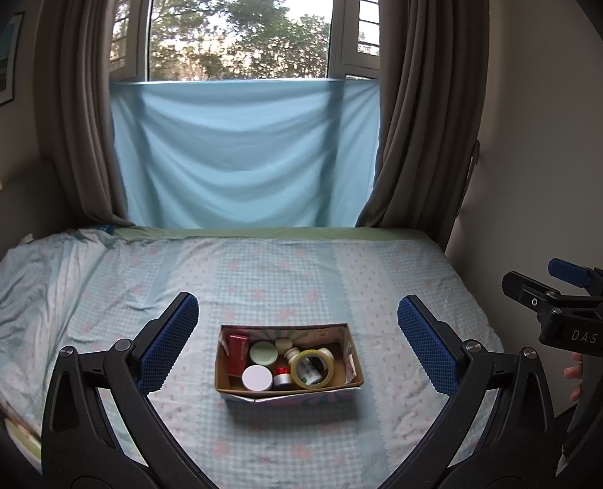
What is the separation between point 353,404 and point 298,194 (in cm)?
95.0

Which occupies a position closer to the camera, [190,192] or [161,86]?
[161,86]

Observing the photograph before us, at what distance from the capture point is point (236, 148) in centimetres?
98.8

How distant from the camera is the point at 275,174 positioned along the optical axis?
1086 mm

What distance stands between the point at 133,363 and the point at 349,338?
541mm

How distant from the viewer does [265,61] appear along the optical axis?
2.629 feet

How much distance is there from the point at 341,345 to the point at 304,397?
19.0 cm

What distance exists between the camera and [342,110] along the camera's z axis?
928 millimetres

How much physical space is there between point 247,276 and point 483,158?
3.650 feet

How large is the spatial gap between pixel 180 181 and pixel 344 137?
0.82m

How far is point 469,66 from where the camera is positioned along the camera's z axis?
593 millimetres

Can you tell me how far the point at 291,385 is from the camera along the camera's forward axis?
482 millimetres

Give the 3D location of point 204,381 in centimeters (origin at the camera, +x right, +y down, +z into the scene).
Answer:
(-24.3, 35.4, 49.6)

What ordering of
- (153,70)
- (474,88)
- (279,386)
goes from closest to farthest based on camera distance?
(279,386) < (474,88) < (153,70)

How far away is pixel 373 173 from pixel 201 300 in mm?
970

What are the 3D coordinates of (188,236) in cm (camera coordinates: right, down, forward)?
(-46.9, -2.9, 91.4)

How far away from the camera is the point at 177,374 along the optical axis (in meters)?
0.49

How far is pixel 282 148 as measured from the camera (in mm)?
1013

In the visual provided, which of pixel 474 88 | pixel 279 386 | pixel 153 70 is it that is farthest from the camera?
pixel 153 70

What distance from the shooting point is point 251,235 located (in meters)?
0.96

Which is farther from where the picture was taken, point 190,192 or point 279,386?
point 190,192

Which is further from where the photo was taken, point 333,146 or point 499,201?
point 333,146

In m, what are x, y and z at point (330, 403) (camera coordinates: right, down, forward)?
(0.069, 0.390, 0.485)
